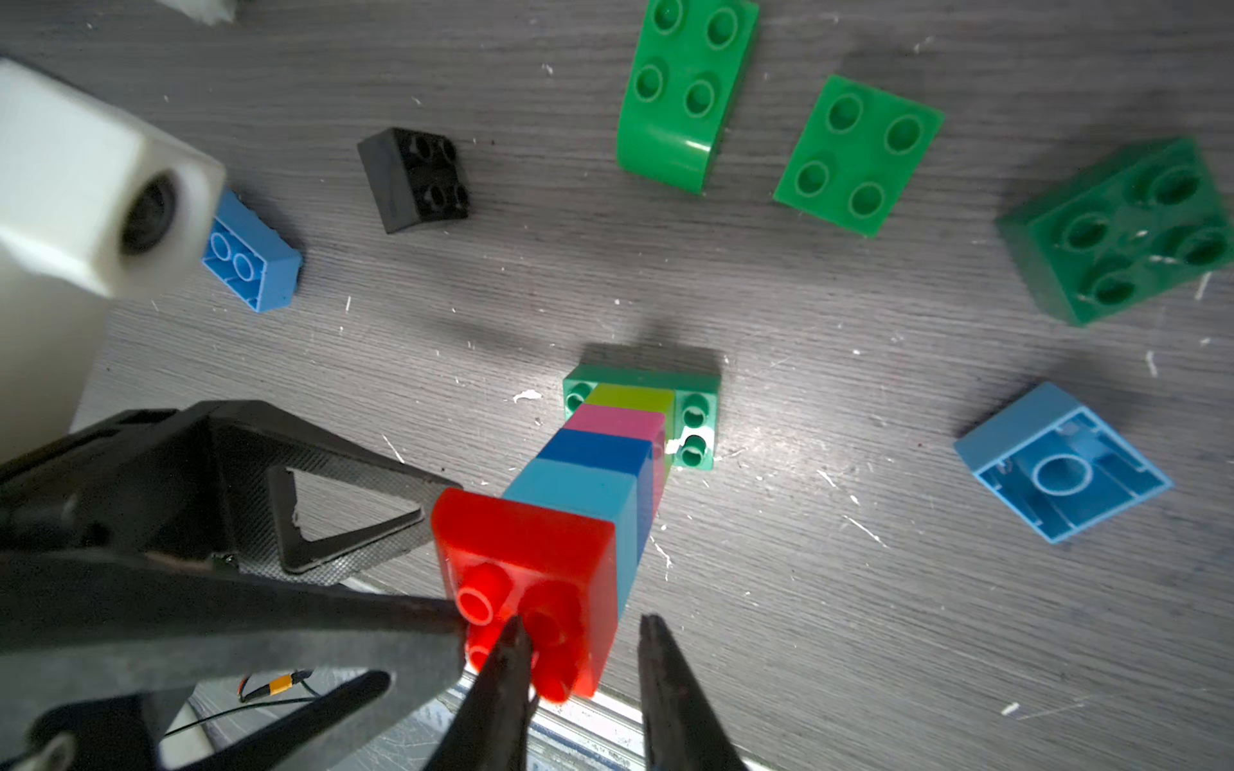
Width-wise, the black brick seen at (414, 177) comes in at 1.5 in.
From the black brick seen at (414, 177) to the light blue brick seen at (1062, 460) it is 9.3 in.
